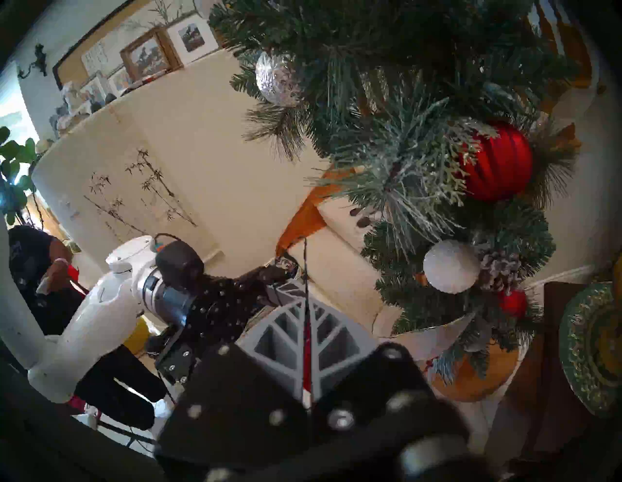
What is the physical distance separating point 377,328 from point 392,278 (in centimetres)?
14.5

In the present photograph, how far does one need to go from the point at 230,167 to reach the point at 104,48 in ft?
4.017

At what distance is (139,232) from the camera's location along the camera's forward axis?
134.4cm

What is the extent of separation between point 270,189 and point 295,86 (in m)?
1.415

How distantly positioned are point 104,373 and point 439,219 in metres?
1.619

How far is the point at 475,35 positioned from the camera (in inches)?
5.84

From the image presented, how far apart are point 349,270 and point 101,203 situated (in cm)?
150.9

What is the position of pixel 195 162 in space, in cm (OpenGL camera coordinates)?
(-67.3, 46.0, -137.4)

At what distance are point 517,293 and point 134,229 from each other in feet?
5.601

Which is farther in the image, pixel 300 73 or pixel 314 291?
pixel 314 291

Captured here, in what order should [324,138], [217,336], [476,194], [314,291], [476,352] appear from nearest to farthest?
[476,194], [217,336], [324,138], [476,352], [314,291]

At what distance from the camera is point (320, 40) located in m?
0.169

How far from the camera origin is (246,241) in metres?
1.693

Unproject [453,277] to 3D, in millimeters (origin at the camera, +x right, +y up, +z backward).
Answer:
(175, -45, -267)

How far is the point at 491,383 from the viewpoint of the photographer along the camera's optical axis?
0.639 metres

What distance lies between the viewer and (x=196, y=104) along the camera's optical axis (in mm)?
1277

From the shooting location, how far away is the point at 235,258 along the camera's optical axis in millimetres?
1688

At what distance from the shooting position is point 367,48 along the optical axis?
0.550 ft

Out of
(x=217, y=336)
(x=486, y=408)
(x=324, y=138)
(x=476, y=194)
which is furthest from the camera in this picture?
(x=486, y=408)

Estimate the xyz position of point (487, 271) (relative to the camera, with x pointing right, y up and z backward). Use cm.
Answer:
(21.5, -3.9, -25.7)

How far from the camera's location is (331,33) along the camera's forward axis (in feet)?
0.551

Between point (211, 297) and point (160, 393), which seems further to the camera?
point (160, 393)

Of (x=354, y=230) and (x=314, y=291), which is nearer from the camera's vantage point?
(x=354, y=230)
